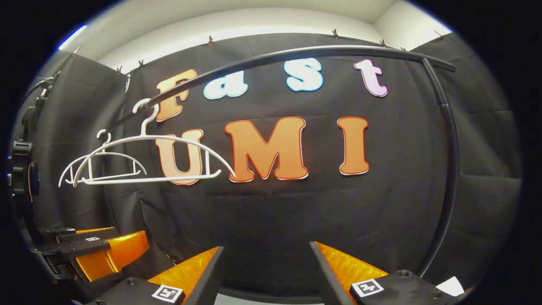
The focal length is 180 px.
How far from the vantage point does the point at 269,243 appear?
79.2 cm

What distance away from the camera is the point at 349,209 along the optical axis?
0.748 meters

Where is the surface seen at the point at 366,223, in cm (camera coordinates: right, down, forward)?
(50.3, 39.4, 73.4)

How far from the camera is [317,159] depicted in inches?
30.50

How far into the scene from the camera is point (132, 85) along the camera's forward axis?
29.05 inches

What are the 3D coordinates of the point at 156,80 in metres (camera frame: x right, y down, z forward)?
(-0.660, -0.520, 0.794)

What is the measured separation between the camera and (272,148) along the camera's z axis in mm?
787

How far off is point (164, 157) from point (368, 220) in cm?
112.2

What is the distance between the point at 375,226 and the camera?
728mm

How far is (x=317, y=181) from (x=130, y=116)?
76.1 centimetres

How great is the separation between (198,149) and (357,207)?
0.840 metres

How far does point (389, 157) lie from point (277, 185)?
1.984 ft

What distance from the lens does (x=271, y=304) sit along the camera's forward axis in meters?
0.786

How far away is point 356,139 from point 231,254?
96.3 centimetres

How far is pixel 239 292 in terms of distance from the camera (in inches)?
32.43

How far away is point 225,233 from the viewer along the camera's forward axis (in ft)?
2.641

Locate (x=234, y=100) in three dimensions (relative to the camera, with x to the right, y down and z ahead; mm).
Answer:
(-171, -291, 811)

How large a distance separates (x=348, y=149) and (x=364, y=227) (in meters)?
0.466
